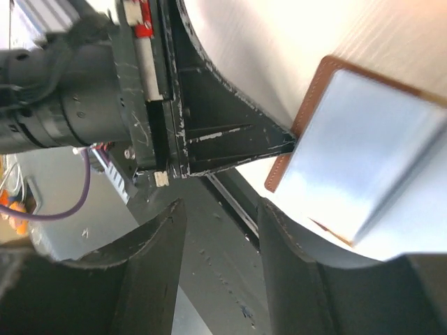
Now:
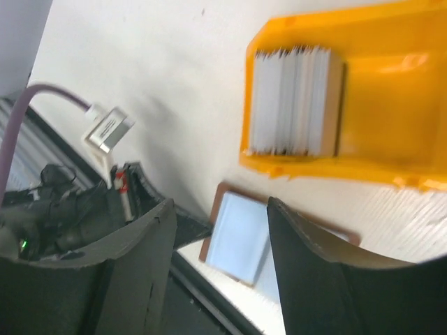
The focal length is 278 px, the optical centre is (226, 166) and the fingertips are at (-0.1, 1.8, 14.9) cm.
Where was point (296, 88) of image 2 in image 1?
out of view
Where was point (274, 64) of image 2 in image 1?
out of view
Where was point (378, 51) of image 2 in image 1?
out of view
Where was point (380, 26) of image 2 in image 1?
out of view
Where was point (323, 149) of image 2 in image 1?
out of view
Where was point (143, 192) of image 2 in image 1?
[185, 46]
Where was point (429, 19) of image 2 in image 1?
out of view
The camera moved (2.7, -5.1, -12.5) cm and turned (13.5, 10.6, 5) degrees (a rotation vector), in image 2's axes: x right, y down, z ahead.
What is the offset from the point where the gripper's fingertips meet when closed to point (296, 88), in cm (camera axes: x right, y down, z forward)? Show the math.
In image 1: out of view, so can't triangulate
Depth: about 23.1 cm
Right of the camera = (x - centre x) * depth / focal length = (296 - 226) * 23.1 / 278 = 5.8 cm
Down from the camera = (y - centre y) * depth / focal length = (88 - 166) * 23.1 / 278 = -6.5 cm
From the fingertips = (right, down, depth) - fingertips = (5.8, -6.5, 23.1) - (-0.1, 1.8, 14.9) = (5.9, -8.3, 8.2) cm
Is that point where the fingertips would close? no
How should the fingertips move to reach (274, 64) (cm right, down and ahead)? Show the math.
In image 1: out of view, so can't triangulate
Depth: about 23.8 cm
Right of the camera = (x - centre x) * depth / focal length = (274 - 226) * 23.8 / 278 = 4.1 cm
Down from the camera = (y - centre y) * depth / focal length = (64 - 166) * 23.8 / 278 = -8.7 cm
From the fingertips = (right, down, depth) - fingertips = (4.1, -8.7, 23.8) - (-0.1, 1.8, 14.9) = (4.2, -10.5, 8.9) cm
Is that point where the fingertips would close? no
